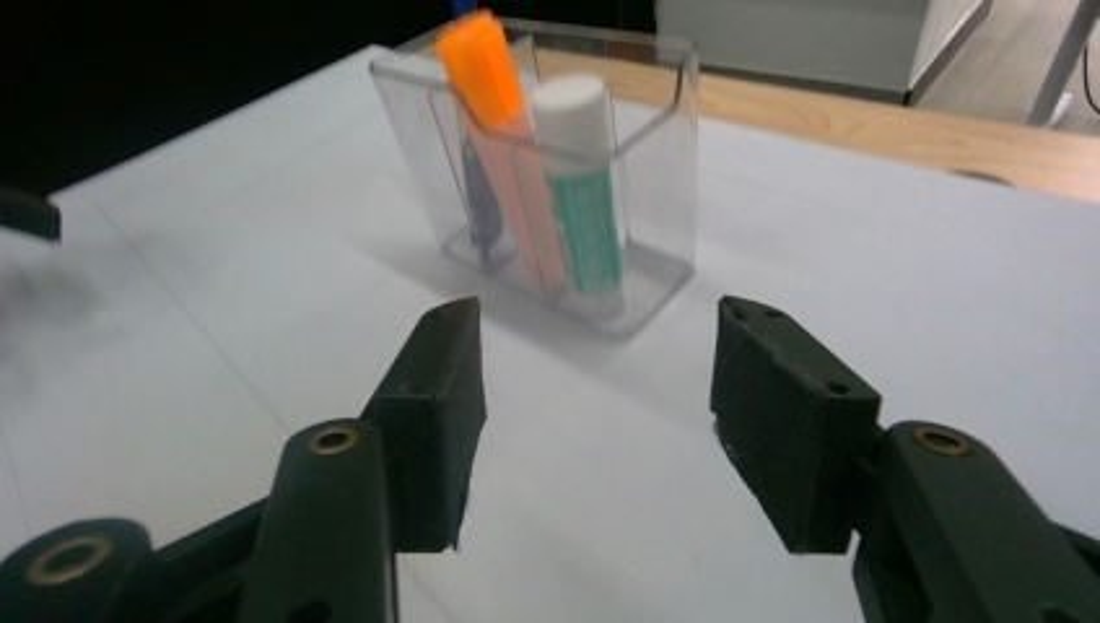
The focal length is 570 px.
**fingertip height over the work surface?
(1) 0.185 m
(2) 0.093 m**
2

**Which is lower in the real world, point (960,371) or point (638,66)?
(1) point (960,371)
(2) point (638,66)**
1

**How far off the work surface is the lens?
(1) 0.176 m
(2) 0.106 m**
1

